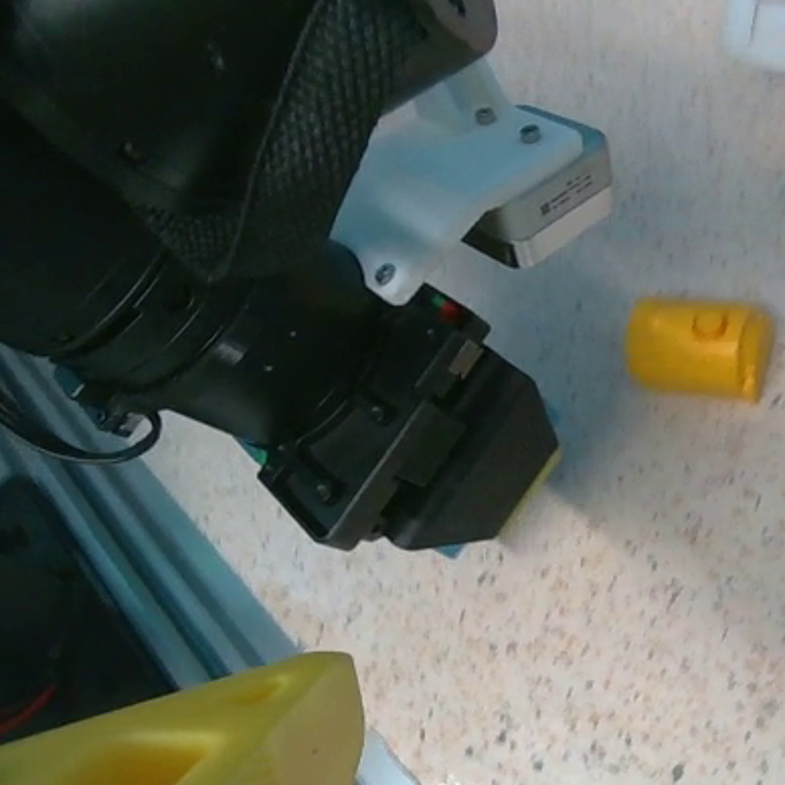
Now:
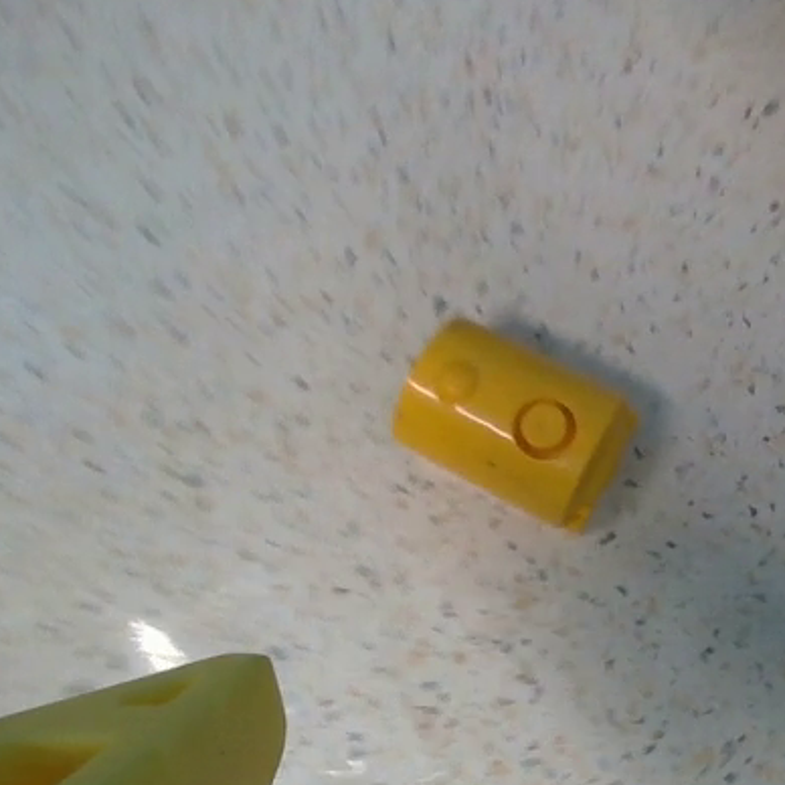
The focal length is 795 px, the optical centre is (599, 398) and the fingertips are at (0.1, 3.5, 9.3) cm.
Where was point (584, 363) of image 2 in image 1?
[729, 303]
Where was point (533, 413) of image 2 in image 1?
[700, 318]
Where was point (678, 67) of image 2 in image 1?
[740, 140]
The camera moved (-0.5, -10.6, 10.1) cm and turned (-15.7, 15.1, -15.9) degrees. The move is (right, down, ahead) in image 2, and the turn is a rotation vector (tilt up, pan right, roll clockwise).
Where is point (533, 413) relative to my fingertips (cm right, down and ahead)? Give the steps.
In image 1: (700, 318)
Lens distortion: small
Without the rotation = (700, 318) rotated by (15.7, -15.1, 15.9) degrees = (541, 92)
Shift in y = 92 - 413 = -321 px
Pixels from centre = 92 - 398 = -306 px
Depth = (focal length * move down - pixels from centre * move ahead) / shift = (795 * (-10.6) - (-306) * 10.1) / (-321) = (-8427 - (-3090.6)) / (-321) = -5336.4 / (-321) = 16.6 cm
Right of the camera = (x - centre x) * depth / focal length = (533 - 599) * 16.6 / 795 = -1.4 cm
Down from the camera = (y - centre y) * depth / focal length = (413 - 398) * 16.6 / 795 = 0.3 cm
From the fingertips = (right, down, depth) - fingertips = (-1.4, 0.3, 16.6) - (0.1, 3.5, 9.3) = (-1.5, -3.2, 7.3) cm
If I closed now, would that point be between the fingertips? no
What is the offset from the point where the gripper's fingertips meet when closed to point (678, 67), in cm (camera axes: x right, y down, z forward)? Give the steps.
In image 1: (740, 140)
Lens distortion: small
Without the rotation = (740, 140) rotated by (15.7, -15.1, 15.9) degrees = (640, -92)
Shift in y = -92 - 67 = -159 px
Pixels from centre = -92 - 398 = -490 px
Depth = (focal length * move down - pixels from centre * move ahead) / shift = (795 * (-10.6) - (-490) * 10.1) / (-159) = (-8427 - (-4949)) / (-159) = -3478 / (-159) = 21.9 cm
Right of the camera = (x - centre x) * depth / focal length = (678 - 599) * 21.9 / 795 = 2.2 cm
Down from the camera = (y - centre y) * depth / focal length = (67 - 398) * 21.9 / 795 = -9.1 cm
From the fingertips = (right, down, depth) - fingertips = (2.2, -9.1, 21.9) - (0.1, 3.5, 9.3) = (2.1, -12.6, 12.6) cm
If I closed now, would that point be between the fingertips? no
